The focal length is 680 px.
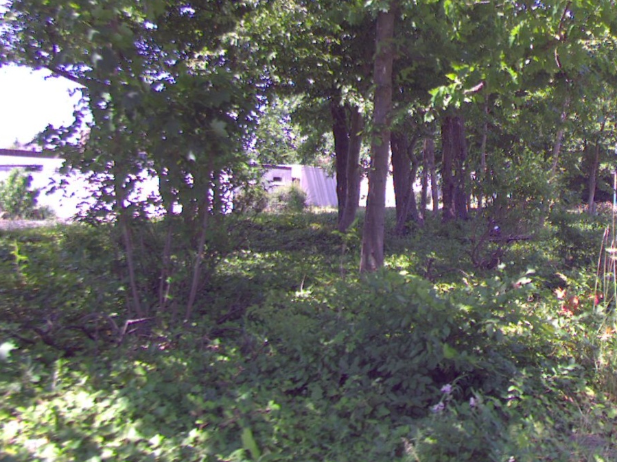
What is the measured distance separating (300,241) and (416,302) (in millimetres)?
7435

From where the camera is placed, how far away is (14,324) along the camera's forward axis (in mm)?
6118

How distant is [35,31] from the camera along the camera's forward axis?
1183 centimetres

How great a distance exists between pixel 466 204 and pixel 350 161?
26187 millimetres

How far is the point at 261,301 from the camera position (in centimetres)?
655

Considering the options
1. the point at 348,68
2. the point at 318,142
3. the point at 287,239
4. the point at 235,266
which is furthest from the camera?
the point at 318,142

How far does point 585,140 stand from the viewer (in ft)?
78.9

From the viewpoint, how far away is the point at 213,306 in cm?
653

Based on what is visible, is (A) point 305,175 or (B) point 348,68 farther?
(A) point 305,175

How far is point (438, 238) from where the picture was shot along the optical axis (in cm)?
1581

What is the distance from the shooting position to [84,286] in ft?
21.5

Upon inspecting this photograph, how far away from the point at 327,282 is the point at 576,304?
10.2ft

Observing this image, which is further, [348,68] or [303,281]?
[348,68]

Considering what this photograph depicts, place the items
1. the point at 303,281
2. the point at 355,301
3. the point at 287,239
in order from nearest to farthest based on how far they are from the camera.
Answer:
the point at 355,301
the point at 303,281
the point at 287,239

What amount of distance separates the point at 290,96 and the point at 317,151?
8097mm

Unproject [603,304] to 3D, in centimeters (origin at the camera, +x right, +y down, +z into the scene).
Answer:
(308, 75, 677)

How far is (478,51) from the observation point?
26.1 ft

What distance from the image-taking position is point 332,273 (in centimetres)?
918

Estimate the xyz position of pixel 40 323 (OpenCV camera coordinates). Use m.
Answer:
(-2.33, 0.78, 6.56)

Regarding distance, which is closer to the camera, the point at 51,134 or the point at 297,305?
the point at 51,134

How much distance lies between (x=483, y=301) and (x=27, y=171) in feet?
14.6

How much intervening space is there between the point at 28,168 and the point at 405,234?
1191 centimetres

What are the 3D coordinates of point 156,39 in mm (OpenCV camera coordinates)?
(-2417, -3016, 11507)
